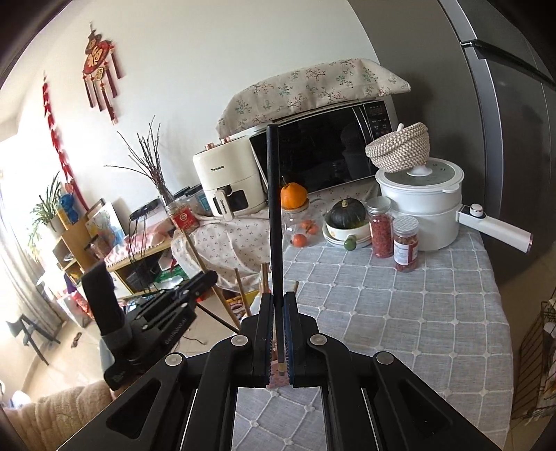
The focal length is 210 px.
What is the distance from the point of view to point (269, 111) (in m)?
0.51

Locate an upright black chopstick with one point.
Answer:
(275, 208)

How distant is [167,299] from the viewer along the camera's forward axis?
0.768 ft

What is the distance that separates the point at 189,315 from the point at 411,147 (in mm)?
489

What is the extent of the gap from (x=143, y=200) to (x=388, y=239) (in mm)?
1222

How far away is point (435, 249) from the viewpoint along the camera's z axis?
421 mm

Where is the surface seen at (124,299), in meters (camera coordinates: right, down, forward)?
(-1.031, 0.369, 1.118)

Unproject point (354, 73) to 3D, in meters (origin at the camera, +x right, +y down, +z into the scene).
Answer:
(0.212, -0.484, 0.434)

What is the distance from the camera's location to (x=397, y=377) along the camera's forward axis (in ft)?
0.18

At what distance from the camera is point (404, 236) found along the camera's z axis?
0.38 metres

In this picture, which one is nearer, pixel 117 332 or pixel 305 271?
pixel 117 332

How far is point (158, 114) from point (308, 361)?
1.17 metres

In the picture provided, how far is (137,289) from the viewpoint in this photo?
1.05 m

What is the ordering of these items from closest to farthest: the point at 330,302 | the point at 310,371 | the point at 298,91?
1. the point at 310,371
2. the point at 330,302
3. the point at 298,91

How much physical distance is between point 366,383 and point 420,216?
0.44 m

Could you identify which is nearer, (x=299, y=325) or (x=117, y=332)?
(x=299, y=325)

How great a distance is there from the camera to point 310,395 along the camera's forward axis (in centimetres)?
29.1

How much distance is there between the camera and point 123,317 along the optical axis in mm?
142
